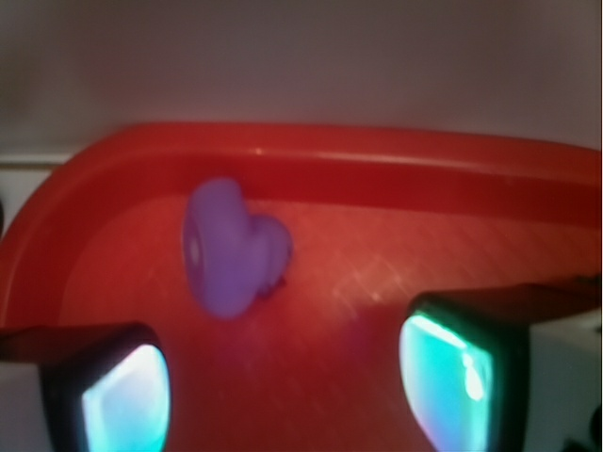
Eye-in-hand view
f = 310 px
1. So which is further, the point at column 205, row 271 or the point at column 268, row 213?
The point at column 268, row 213.
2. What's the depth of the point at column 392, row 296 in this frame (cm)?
9 cm.
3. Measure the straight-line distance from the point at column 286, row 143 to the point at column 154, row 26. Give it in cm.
4 cm.
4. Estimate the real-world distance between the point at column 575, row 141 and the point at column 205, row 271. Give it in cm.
11 cm.
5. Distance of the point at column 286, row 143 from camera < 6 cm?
Nope.
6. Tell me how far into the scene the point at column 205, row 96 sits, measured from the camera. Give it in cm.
9 cm.
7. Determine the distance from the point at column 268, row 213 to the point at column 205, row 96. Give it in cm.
4 cm.
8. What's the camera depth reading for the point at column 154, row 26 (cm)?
7 cm.
